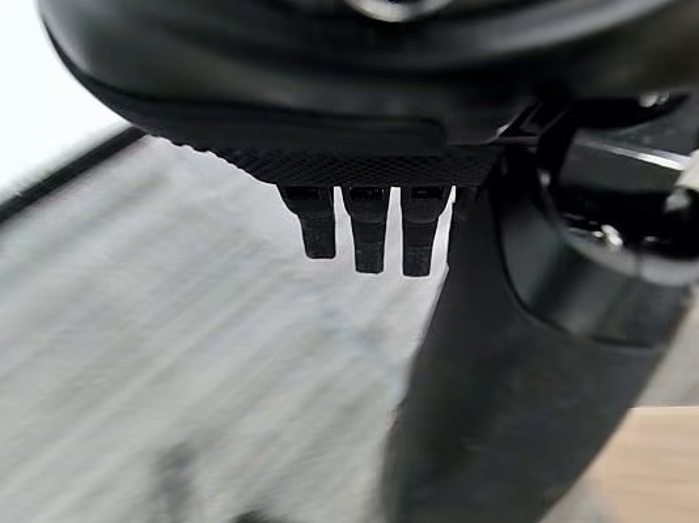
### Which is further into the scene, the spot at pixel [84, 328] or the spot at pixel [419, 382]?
the spot at pixel [84, 328]

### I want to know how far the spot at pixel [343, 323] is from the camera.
0.595 meters

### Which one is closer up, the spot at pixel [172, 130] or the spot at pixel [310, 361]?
the spot at pixel [172, 130]

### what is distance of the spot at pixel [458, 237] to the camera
0.077 meters

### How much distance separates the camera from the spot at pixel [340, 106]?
0.059 meters

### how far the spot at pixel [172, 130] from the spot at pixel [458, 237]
0.054 meters

